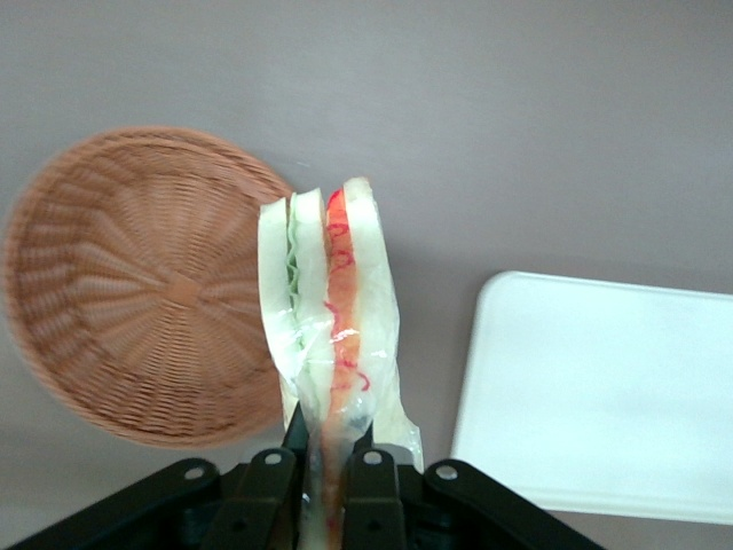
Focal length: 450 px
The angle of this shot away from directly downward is 12 degrees.
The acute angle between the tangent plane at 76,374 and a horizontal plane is 56 degrees.
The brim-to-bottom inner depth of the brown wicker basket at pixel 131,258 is 0.044 meters.
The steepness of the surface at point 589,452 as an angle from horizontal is 0 degrees.
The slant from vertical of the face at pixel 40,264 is 32 degrees.
